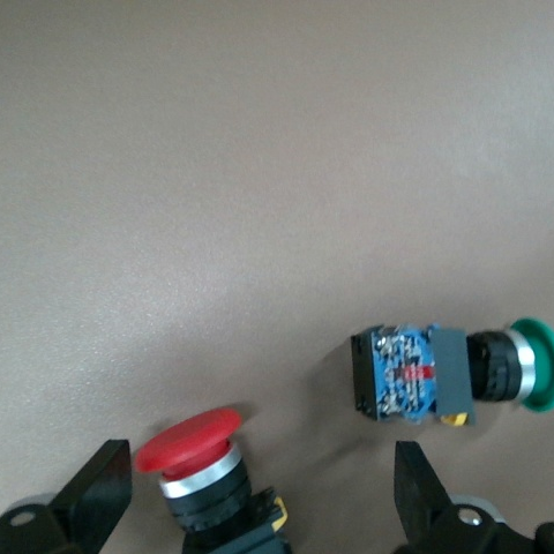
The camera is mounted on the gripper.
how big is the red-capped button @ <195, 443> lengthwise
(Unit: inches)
Around 1.5 inches.

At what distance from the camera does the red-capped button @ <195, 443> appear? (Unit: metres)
Around 0.151 metres.

